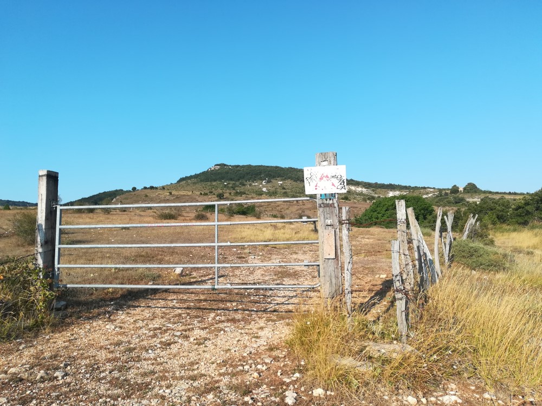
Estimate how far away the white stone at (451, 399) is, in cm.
317.2
